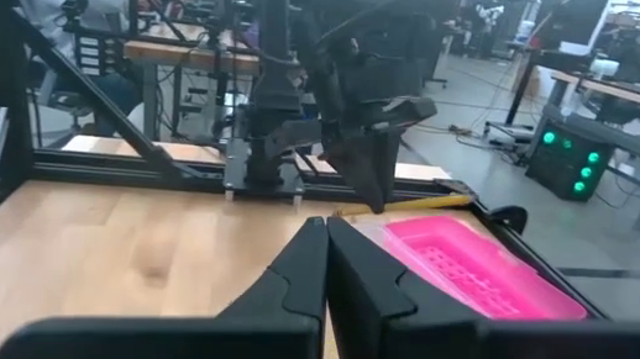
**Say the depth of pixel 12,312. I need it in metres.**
0.35 m

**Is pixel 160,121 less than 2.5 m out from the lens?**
Yes

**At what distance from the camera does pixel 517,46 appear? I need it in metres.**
4.05 m

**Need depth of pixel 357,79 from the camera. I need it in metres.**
0.37 m

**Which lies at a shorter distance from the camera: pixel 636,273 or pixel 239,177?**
Pixel 239,177

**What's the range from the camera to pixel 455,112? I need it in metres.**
4.61 m

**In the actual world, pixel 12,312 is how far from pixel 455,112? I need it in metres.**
4.71 m

